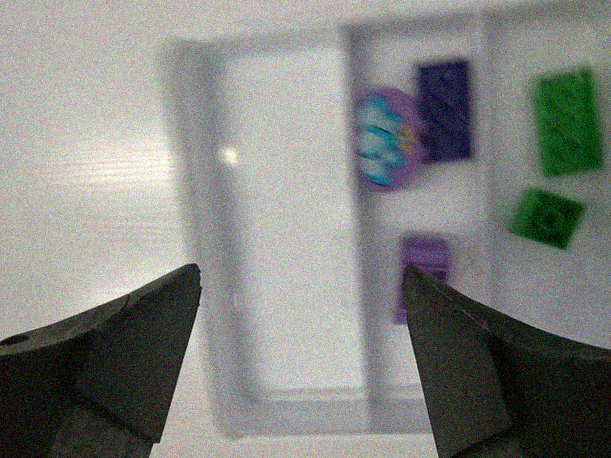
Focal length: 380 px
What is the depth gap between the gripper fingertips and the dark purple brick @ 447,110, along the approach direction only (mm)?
127

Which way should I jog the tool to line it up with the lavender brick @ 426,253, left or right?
right

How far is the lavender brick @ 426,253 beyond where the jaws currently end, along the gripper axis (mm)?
64

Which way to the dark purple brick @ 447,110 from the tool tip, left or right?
right

